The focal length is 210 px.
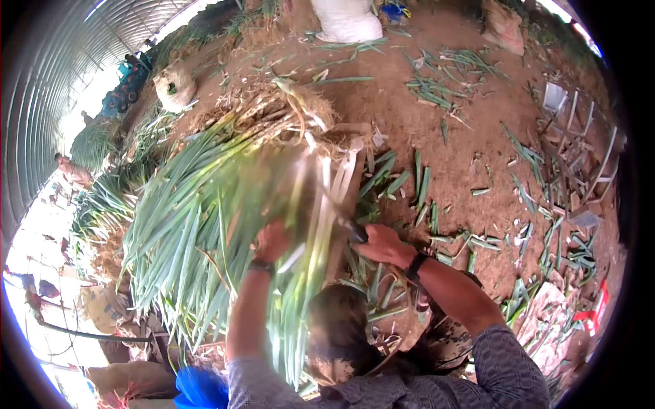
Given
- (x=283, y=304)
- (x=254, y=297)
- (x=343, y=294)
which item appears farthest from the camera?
(x=283, y=304)

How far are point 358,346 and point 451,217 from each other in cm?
70.0

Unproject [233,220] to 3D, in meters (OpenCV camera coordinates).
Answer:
(-0.239, 0.073, 0.588)

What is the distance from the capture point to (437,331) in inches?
13.13

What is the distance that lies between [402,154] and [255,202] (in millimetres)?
741

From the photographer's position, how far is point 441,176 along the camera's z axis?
2.824ft

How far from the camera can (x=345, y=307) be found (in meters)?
0.394

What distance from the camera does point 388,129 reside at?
1.035m

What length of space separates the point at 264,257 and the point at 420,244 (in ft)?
2.124

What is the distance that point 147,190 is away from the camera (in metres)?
0.507

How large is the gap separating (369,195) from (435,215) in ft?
1.049

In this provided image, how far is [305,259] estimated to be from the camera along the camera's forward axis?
0.559 m

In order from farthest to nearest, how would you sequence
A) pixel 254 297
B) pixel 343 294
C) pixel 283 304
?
pixel 283 304 → pixel 343 294 → pixel 254 297

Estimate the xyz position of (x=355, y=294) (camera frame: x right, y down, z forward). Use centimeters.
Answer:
(9.0, 21.4, 41.7)

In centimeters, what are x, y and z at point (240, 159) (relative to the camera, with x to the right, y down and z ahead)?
(-21.7, -11.1, 59.0)

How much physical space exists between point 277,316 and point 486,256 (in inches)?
35.15

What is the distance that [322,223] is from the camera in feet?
1.857

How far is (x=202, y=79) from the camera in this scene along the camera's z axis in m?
2.107

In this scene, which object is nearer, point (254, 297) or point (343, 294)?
point (254, 297)

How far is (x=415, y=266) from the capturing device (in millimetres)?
356

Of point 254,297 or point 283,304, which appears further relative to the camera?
point 283,304

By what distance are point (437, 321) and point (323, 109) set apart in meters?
0.707
